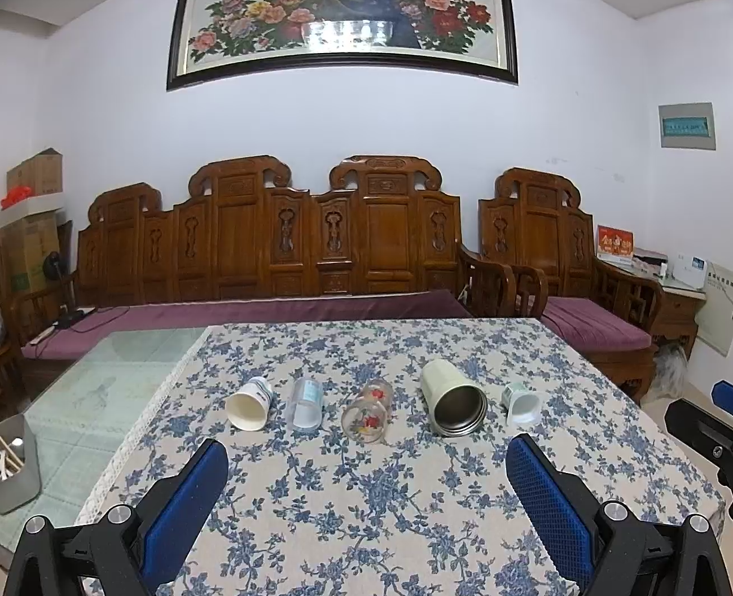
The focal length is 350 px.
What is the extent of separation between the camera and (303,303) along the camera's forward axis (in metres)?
1.47

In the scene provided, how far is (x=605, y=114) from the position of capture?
152.0 centimetres

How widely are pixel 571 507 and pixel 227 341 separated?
885 millimetres

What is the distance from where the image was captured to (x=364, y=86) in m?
1.49

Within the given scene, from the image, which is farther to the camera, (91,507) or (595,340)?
(595,340)

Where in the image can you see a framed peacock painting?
(343, 11)

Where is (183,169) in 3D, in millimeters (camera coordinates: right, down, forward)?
(-940, -697, 1537)

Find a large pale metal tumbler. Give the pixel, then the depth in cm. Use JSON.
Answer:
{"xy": [451, 401], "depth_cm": 50.7}

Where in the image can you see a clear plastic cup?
[304,404]

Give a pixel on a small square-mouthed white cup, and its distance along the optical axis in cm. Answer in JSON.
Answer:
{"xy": [519, 404], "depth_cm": 52.1}

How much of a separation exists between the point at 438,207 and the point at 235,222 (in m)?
0.97

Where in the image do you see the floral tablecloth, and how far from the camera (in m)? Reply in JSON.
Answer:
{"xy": [369, 511], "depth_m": 0.366}

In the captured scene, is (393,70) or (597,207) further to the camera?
(597,207)

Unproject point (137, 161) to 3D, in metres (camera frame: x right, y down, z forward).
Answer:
(-1.237, -0.795, 1.499)

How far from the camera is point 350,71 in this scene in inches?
57.52

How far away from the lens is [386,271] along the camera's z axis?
1.61 meters

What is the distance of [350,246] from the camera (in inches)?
63.15

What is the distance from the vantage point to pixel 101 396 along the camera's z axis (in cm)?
57.8

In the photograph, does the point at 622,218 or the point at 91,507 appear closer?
the point at 91,507

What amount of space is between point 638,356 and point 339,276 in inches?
54.89

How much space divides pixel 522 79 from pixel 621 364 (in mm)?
1519

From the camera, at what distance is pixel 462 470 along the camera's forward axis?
0.43m

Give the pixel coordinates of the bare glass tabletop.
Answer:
(113, 375)
